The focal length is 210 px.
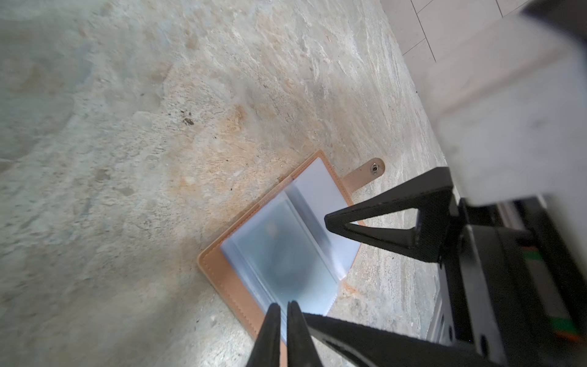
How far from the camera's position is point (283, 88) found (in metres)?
0.216

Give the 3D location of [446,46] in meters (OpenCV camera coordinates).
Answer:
(0.411, -0.350, 0.513)

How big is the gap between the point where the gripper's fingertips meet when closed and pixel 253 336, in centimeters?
5.8

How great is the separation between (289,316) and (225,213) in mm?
84

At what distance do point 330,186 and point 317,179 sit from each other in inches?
0.73

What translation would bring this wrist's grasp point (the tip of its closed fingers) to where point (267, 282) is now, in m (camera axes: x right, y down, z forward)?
(-0.010, 0.006, 0.050)

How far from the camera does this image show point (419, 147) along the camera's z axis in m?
0.436

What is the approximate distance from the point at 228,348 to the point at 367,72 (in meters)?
0.417

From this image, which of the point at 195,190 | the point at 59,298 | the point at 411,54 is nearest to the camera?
the point at 59,298

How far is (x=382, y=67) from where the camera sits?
415mm

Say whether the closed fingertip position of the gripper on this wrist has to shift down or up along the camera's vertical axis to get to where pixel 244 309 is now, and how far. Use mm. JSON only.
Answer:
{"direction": "down", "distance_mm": 19}

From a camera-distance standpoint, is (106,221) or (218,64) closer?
(106,221)

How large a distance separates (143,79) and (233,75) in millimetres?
71

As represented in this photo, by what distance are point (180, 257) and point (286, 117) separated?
15.2cm

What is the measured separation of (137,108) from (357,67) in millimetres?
340

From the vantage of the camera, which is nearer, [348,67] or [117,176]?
[117,176]

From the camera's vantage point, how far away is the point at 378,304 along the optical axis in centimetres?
22.8

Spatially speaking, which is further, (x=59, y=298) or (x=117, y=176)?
(x=117, y=176)

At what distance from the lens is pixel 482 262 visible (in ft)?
0.256

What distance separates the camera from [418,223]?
0.413ft

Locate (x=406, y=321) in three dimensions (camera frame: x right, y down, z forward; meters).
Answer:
(0.155, 0.147, 0.255)

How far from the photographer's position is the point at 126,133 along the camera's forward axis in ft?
0.400

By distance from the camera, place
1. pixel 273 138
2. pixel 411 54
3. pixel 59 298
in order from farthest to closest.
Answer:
pixel 411 54 → pixel 273 138 → pixel 59 298

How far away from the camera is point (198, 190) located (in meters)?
0.139

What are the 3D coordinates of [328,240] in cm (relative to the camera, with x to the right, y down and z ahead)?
(4.2, 3.9, 18.9)

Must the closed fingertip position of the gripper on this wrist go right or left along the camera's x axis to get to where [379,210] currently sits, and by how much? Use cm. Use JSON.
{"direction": "right", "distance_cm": 6.2}

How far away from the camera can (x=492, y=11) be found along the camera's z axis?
0.450 m
